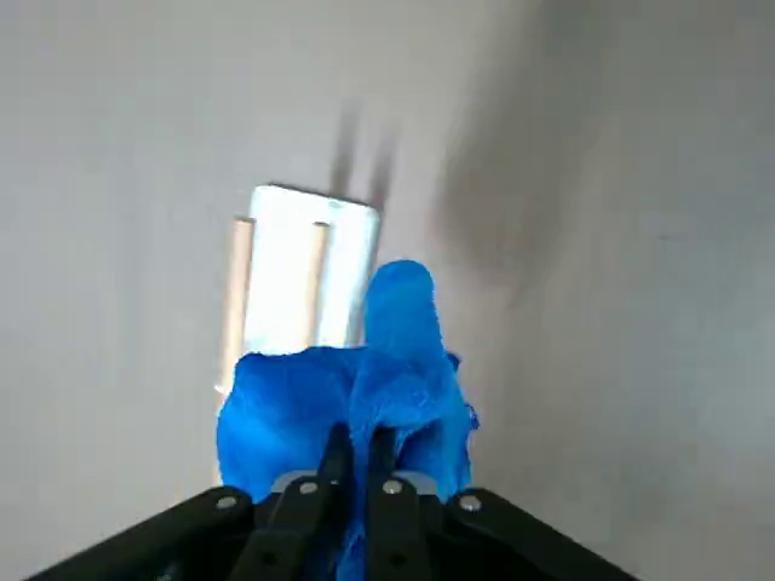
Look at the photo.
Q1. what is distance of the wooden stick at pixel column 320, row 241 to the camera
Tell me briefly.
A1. I'd say 31.8 centimetres.

